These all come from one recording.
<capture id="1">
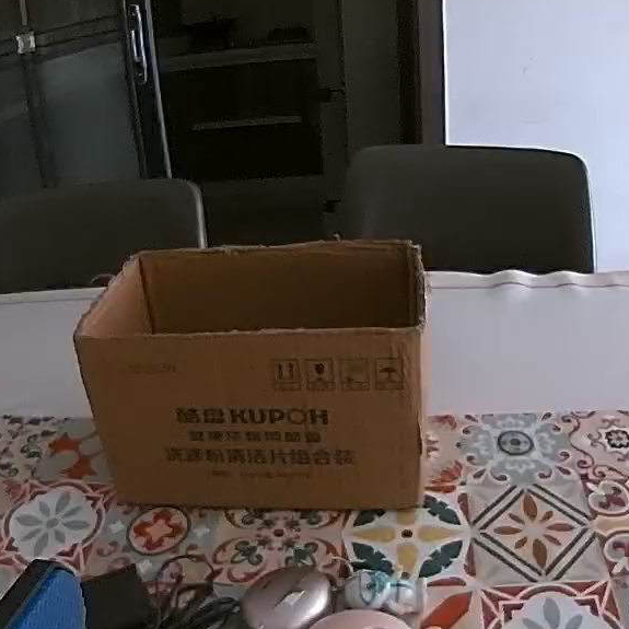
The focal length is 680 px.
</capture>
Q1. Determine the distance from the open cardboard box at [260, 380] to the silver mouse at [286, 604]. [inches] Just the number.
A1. 5.4

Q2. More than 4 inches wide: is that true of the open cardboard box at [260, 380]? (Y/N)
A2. Y

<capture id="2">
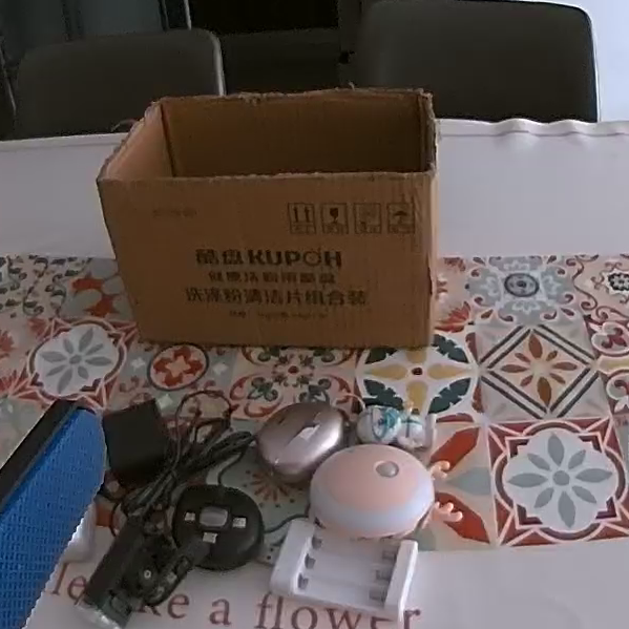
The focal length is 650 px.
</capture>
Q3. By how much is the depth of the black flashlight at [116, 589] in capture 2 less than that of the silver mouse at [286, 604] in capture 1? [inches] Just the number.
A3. 3.5

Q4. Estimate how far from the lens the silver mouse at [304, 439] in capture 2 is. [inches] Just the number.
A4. 15.0

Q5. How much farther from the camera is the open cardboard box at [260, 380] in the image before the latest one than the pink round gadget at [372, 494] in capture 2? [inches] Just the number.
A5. 3.1

